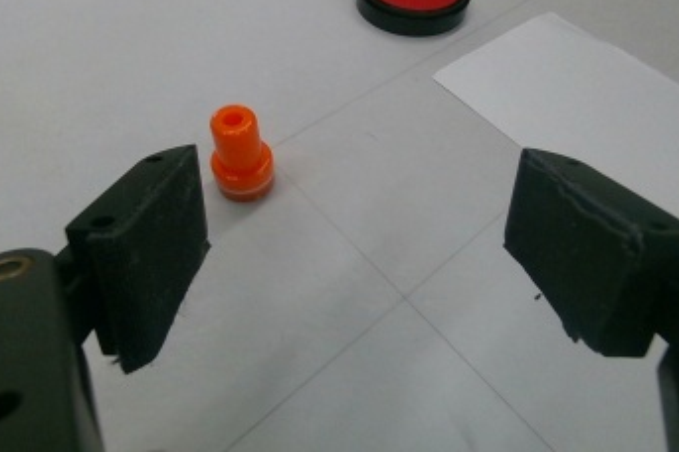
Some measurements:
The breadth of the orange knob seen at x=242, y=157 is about 0.02 metres.
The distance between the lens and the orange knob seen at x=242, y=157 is 0.17 metres.
